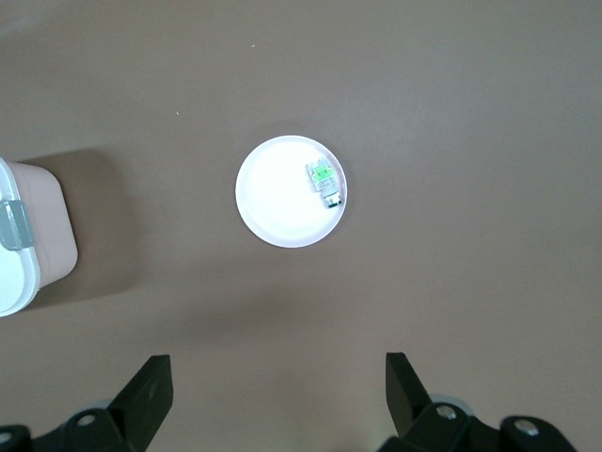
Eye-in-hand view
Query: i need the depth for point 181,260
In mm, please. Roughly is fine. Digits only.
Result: 637
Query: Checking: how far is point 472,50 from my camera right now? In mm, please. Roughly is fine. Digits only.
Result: 584
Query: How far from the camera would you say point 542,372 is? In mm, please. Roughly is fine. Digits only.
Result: 642
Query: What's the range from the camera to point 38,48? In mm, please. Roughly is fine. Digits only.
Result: 602
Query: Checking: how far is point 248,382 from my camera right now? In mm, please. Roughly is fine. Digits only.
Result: 660
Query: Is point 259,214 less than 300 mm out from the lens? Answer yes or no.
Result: No
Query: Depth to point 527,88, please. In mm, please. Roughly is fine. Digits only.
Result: 588
